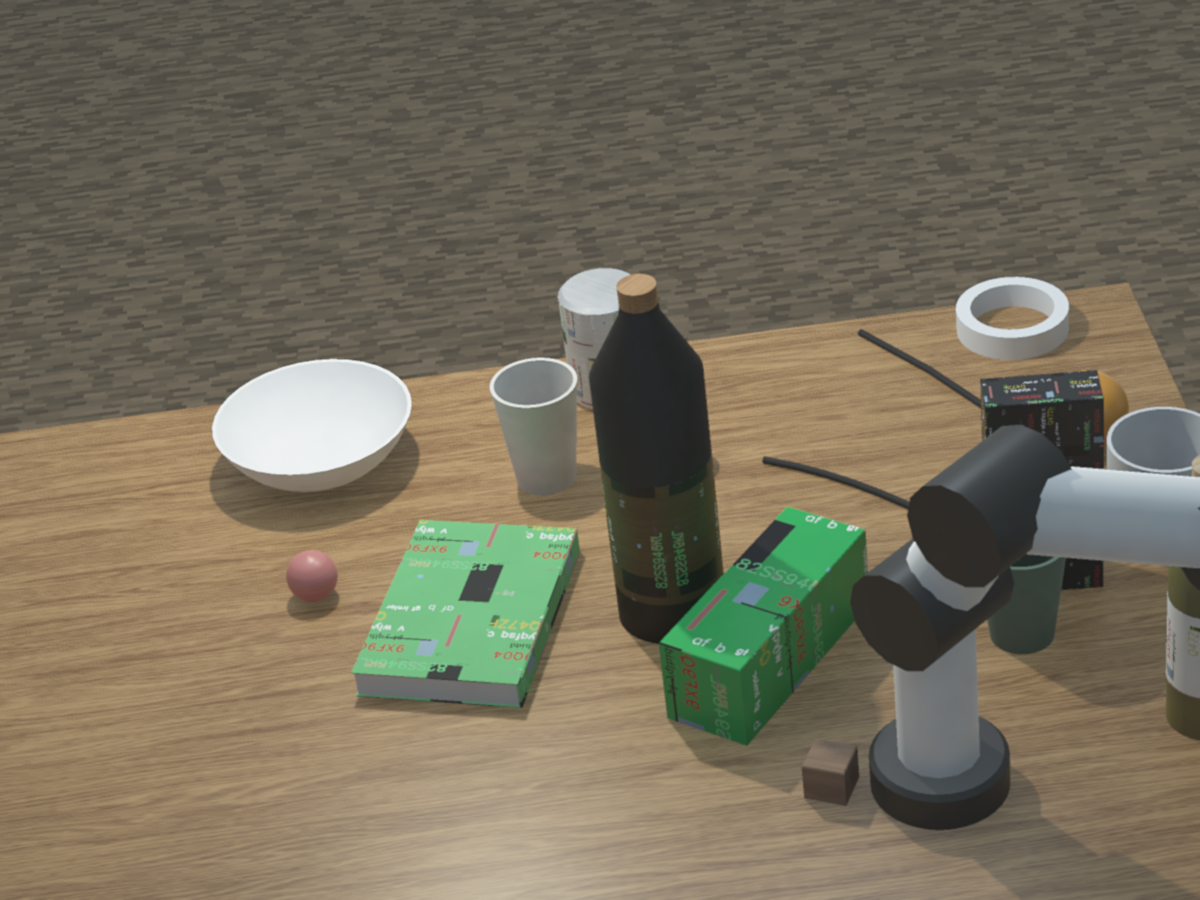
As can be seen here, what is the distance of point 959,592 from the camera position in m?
1.877

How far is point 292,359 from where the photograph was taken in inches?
168.91

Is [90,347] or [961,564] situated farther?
[90,347]

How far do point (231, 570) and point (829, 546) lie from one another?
1.724ft

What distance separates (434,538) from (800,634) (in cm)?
35.3

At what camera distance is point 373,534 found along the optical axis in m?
2.367

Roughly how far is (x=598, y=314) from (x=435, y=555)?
27.6 centimetres

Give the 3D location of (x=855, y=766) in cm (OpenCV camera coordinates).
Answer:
(18.8, 23.3, 203.9)

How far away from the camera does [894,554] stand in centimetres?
192.3

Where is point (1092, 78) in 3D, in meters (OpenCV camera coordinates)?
(0.847, -0.639, 4.760)

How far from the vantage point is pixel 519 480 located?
2392 millimetres

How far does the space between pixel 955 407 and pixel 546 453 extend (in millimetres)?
368

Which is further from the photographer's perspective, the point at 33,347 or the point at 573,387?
the point at 33,347

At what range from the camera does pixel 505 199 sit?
15.184ft

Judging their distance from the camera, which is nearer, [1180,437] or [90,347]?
[1180,437]

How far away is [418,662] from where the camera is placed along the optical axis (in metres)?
2.180

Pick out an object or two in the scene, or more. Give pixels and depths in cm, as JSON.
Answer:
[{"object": "ball", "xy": [311, 576], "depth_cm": 227.1}, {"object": "bottle", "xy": [654, 464], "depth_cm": 210.3}]

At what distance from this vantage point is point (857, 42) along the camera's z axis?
495.8 cm
